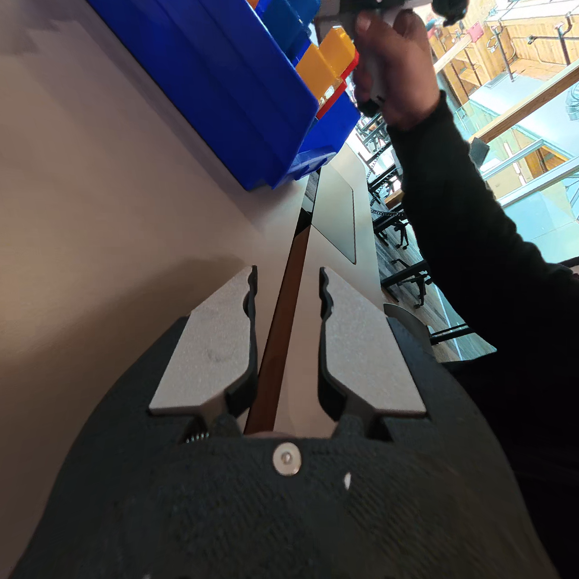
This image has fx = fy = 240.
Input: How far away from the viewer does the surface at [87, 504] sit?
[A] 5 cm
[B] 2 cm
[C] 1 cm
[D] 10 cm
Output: [A]
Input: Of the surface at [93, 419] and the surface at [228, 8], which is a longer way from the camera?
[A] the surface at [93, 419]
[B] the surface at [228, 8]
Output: [B]
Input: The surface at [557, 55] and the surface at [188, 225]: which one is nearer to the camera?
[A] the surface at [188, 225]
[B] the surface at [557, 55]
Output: [A]
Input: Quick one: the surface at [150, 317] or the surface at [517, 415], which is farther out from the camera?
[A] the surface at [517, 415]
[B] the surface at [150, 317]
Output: [A]
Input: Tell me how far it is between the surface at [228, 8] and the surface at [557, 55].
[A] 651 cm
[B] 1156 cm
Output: [A]
